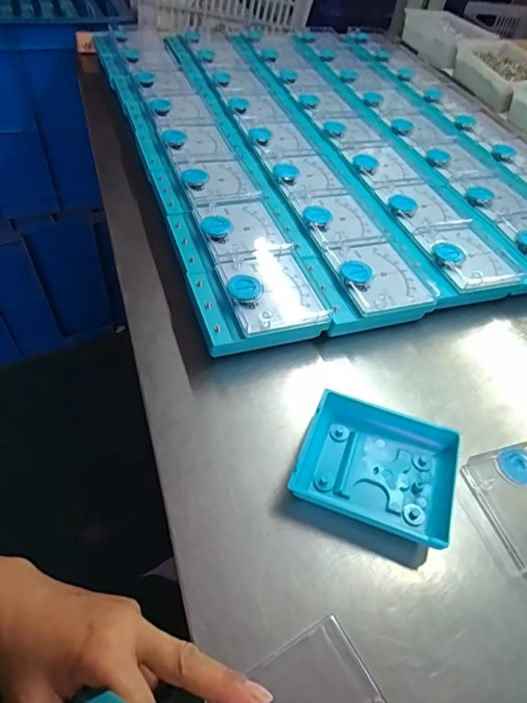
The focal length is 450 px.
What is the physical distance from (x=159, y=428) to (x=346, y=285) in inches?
8.90

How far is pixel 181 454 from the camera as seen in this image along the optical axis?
0.350 meters

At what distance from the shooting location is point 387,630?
285 millimetres

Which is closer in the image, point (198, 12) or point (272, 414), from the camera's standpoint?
point (272, 414)

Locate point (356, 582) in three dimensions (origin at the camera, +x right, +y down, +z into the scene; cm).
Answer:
(6.3, 15.6, 30.2)

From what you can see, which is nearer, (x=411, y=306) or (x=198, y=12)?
(x=411, y=306)

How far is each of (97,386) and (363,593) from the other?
1340 mm

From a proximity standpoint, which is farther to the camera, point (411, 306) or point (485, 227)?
point (485, 227)

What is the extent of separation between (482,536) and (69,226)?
1.136 m

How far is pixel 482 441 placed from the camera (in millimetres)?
386

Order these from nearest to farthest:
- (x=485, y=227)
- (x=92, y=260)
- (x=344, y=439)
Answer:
(x=344, y=439)
(x=485, y=227)
(x=92, y=260)

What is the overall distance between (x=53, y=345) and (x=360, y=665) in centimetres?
128.2

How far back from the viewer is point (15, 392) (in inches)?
56.94

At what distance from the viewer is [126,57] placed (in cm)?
75.0

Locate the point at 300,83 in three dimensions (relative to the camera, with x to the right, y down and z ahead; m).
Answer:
(0.062, -0.443, 0.743)

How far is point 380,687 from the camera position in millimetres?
265

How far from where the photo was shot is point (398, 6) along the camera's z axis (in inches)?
36.78

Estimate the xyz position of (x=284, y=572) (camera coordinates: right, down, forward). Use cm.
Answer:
(1.4, 14.9, 30.2)

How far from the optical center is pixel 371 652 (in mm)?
276

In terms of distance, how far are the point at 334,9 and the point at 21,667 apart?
51.34 inches

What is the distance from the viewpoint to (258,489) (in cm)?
33.7

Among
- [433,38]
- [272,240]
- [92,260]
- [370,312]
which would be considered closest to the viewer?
[370,312]

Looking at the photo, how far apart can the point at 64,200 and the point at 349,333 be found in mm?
946
